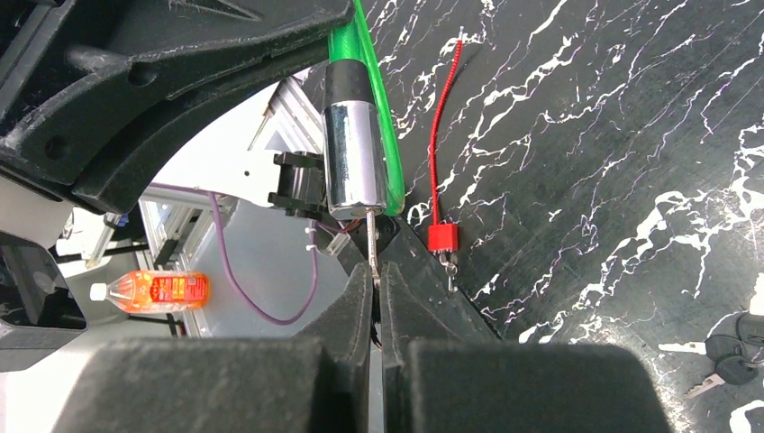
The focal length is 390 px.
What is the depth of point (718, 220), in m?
0.316
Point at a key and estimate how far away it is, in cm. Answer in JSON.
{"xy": [733, 373], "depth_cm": 29.3}
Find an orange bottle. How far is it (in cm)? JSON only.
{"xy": [150, 290], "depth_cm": 73.6}
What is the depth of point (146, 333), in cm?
232.9
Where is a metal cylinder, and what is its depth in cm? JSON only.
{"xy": [354, 160], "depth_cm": 13.5}
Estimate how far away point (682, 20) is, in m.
0.350
